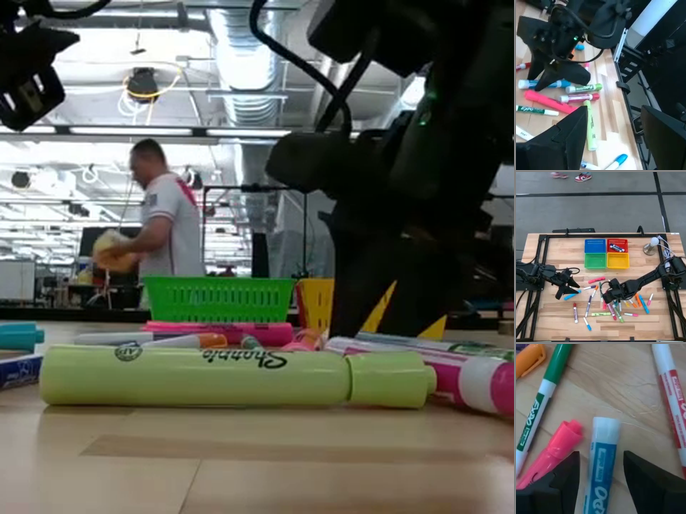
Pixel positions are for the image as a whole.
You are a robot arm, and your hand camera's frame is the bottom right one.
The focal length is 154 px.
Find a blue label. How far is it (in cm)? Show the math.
Position in the image: (601, 461)
Opposite edges: (591, 477), (612, 480)
Span in the image = √((612 − 591)² + (480 − 477)²) = 21 px
Real span ≈ 1.4 cm
Distance = focal length × real span ÷ span in the image = 154 × 1.4 ÷ 21 = 10.3 cm
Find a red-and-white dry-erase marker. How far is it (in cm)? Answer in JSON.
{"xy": [676, 410], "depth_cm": 9.4}
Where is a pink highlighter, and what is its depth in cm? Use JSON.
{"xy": [551, 457], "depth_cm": 11.0}
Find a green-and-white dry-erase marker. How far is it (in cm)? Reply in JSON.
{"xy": [537, 410], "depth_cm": 11.8}
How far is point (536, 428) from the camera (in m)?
0.129
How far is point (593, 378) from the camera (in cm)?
11.7
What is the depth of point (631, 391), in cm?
10.9
